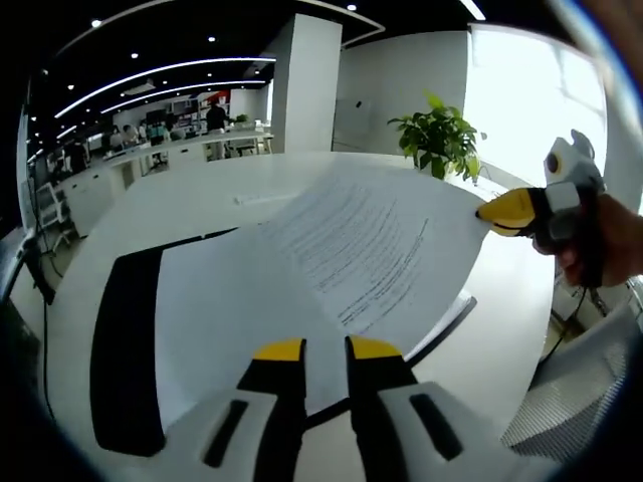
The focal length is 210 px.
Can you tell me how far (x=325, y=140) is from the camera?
285.8 centimetres

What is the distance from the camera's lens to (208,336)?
169mm

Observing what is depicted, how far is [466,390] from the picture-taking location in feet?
0.434

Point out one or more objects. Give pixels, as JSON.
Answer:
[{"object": "folder", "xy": [126, 342]}]

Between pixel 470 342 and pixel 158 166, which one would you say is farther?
pixel 158 166

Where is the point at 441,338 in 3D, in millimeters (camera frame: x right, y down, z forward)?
(129, 108, 189)

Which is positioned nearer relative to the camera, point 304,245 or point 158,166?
point 304,245

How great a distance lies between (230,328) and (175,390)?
88 mm

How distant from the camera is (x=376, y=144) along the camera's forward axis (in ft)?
9.431

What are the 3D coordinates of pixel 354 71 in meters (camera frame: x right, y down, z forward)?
(0.506, -2.889, 2.740)

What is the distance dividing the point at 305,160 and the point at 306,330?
2.677 feet

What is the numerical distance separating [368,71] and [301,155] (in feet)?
9.464

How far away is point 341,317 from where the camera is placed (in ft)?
0.661

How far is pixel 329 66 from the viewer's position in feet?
7.182

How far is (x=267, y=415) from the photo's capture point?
0.048 m

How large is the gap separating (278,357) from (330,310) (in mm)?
126

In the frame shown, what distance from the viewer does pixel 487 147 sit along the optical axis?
1.581 m

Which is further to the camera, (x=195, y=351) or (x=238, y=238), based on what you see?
(x=238, y=238)
